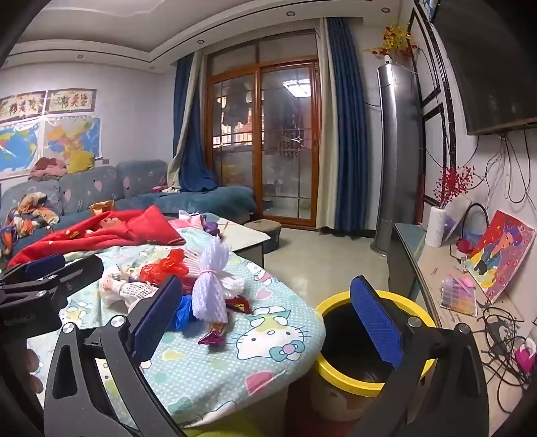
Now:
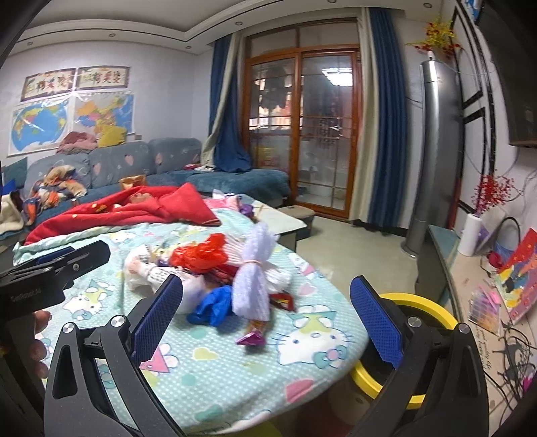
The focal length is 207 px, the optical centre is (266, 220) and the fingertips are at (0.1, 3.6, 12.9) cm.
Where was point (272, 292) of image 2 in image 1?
[228, 297]
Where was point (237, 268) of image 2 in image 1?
[196, 278]
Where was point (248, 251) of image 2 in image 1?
[204, 263]
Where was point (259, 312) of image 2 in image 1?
[217, 315]
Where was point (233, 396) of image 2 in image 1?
[198, 389]
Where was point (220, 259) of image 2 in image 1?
[181, 272]
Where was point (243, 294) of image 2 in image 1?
[200, 299]
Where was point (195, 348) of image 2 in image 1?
[165, 351]
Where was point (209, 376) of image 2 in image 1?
[178, 373]
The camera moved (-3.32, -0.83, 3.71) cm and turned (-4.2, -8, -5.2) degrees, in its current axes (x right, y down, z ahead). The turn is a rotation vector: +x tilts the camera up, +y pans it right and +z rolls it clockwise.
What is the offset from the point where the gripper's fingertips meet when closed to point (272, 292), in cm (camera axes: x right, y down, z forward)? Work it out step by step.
Match in image 1: (228, 297)
Lens distortion: too large to triangulate
Depth by eye ~ 27.8 cm
Right of the camera ~ 0.8 cm
Down from the camera ~ 10.1 cm
Offset = (right, down, depth) - fingertips = (0.8, 10.1, 27.8) - (0.1, 3.6, 12.9) = (0.7, 6.5, 14.9) cm
Would the fingertips close on that exact spot? no
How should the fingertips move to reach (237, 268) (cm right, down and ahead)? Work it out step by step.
Match in image 1: (196, 278)
Lens distortion: too large to triangulate
Depth by eye ~ 34.1 cm
Right of the camera ~ -5.1 cm
Down from the camera ~ 8.1 cm
Offset = (right, down, depth) - fingertips = (-5.1, 8.1, 34.1) - (0.1, 3.6, 12.9) = (-5.2, 4.5, 21.2) cm
Would the fingertips close on that exact spot? no
